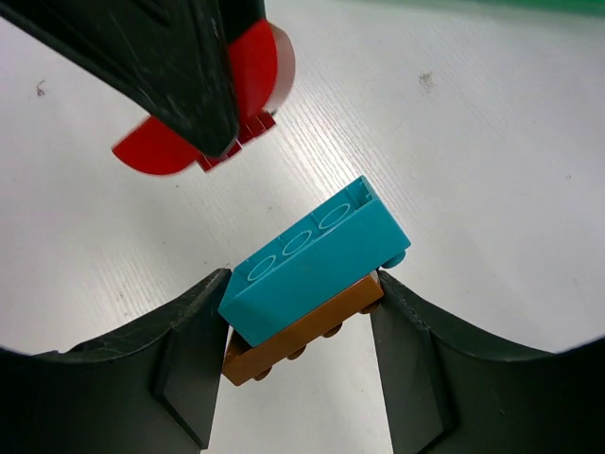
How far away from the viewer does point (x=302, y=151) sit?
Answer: 0.317 meters
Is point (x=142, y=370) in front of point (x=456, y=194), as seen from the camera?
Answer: yes
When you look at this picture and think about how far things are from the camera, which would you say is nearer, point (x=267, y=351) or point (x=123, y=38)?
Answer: point (x=123, y=38)
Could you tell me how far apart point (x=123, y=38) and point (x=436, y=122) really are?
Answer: 0.276 meters
